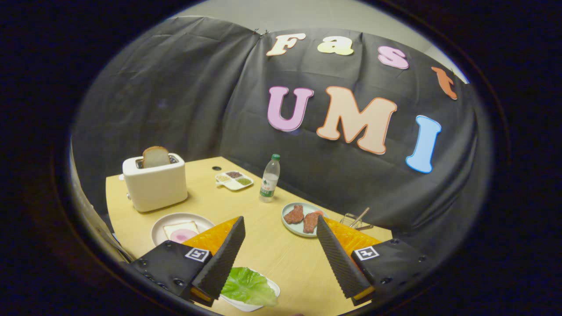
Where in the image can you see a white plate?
[160, 225]

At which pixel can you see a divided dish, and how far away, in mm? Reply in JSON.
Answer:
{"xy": [234, 180], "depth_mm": 675}

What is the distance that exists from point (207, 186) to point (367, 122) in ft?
2.593

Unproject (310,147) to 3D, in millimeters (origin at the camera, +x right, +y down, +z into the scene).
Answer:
(129, -94, 707)

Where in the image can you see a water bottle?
[269, 177]

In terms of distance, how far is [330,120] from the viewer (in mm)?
626

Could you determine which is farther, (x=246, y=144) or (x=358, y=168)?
(x=246, y=144)

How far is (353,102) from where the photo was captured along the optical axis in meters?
0.552

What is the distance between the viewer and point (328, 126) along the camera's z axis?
0.638m

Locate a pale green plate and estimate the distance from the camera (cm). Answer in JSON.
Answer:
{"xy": [292, 228], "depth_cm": 43.0}

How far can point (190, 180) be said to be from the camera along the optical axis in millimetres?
575

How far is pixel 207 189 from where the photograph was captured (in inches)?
21.97

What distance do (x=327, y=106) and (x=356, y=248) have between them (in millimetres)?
685

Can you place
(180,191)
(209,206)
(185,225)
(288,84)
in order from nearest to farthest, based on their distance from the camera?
(185,225), (180,191), (209,206), (288,84)

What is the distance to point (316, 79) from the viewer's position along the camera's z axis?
0.616 meters

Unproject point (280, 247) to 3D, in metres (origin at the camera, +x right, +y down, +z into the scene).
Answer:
(-0.013, 0.293, 0.371)

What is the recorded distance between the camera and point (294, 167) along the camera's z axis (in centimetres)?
77.8

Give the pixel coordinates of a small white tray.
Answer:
(274, 287)

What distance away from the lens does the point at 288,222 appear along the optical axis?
479 millimetres

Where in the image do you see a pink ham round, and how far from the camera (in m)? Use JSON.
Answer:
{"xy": [183, 235], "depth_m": 0.263}

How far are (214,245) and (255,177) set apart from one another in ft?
2.402

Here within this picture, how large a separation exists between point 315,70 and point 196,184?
88.6cm

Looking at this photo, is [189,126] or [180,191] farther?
[189,126]
